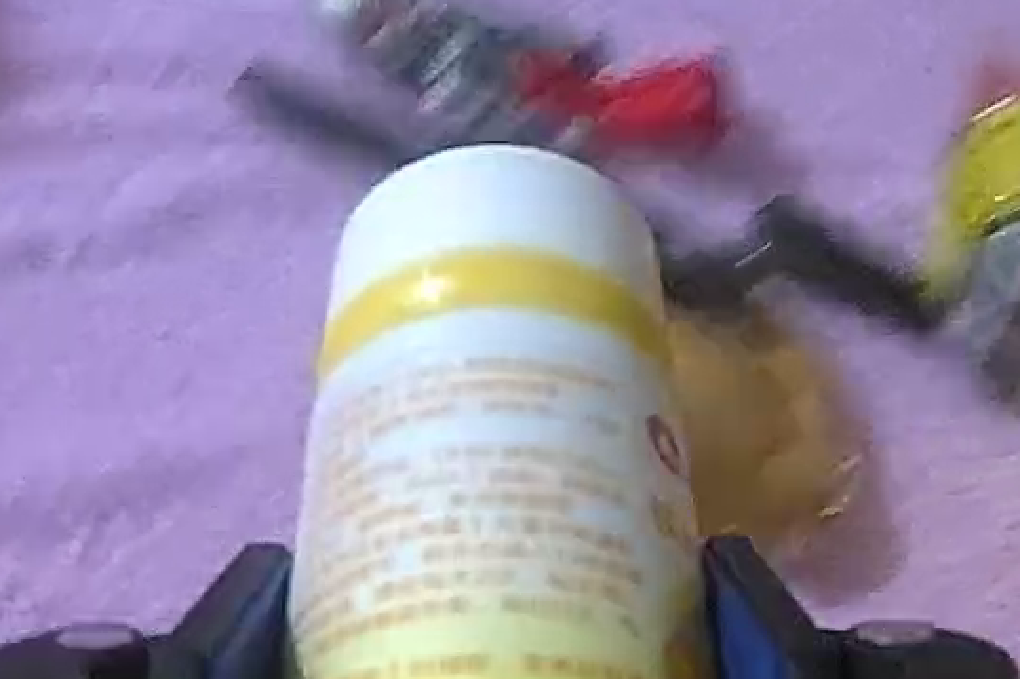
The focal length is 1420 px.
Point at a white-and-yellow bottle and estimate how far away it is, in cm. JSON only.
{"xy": [497, 543], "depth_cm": 12.0}
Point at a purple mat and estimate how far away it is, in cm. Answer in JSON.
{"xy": [23, 105], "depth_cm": 34.4}
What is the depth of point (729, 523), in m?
0.30
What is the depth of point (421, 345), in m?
0.14
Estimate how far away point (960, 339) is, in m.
0.36
